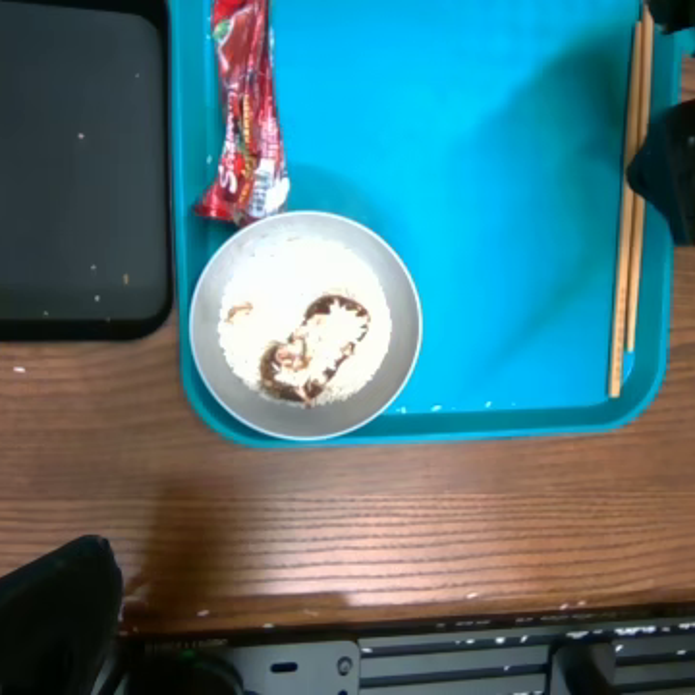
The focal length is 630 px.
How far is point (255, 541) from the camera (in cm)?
37.9
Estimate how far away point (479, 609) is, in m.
0.42
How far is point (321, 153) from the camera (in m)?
0.36
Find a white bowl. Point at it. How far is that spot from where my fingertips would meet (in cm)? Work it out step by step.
Where the fingertips would meet: pixel (414, 572), depth ≈ 9.5 cm
White bowl: pixel (271, 416), depth ≈ 34.9 cm
Ahead = object depth - fingertip depth = 34.9 - 9.5 = 25.4 cm
Right of the fingertips ≈ -8.2 cm
Down from the fingertips ≈ 0.3 cm
Distance = √(ahead² + right² + down²) = √(25.4² + (-8.2)² + 0.3²) = 26.7 cm
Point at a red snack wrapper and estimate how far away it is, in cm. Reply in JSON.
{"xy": [246, 195], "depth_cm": 33.6}
